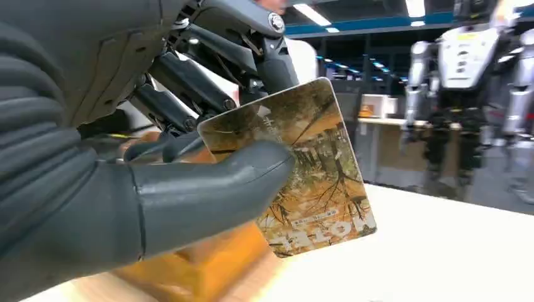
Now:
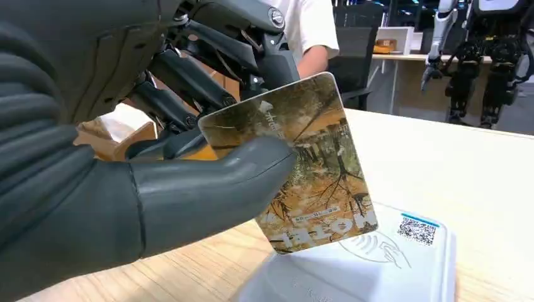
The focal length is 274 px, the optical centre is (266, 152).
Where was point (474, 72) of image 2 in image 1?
[446, 137]
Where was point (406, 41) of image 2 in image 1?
[382, 107]
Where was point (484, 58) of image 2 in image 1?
[453, 125]
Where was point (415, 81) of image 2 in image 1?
[394, 144]
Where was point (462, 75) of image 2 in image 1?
[436, 140]
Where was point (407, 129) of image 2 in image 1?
[406, 203]
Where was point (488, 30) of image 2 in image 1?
[453, 103]
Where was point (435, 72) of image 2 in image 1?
[411, 137]
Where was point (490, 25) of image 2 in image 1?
[454, 99]
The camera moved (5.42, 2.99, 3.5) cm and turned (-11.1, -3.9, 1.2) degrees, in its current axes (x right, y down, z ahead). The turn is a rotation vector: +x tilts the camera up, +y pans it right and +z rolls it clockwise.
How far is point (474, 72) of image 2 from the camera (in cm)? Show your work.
Match in image 1: (446, 137)
Lens distortion: small
With the camera's turn undone = (446, 137) rotated by (11.1, 3.9, -1.2) degrees = (480, 76)
Shift in x = 480 - 474 = 6 px, too small to triangulate
Depth ~ 163.8 cm
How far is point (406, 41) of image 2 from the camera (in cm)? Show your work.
Match in image 1: (382, 107)
Lens distortion: small
With the camera's turn undone = (382, 107) rotated by (11.1, 3.9, -1.2) degrees = (410, 44)
Shift in x = 410 - 406 = 4 px, too small to triangulate
Depth ~ 249.4 cm
